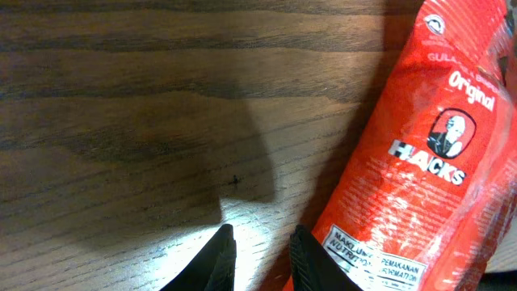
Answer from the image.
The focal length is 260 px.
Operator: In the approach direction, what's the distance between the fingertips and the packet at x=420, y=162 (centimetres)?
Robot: 0.9 centimetres
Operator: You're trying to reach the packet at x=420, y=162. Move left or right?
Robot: right
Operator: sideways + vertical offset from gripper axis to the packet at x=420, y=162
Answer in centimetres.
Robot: 5.7 centimetres to the right, 2.7 centimetres up
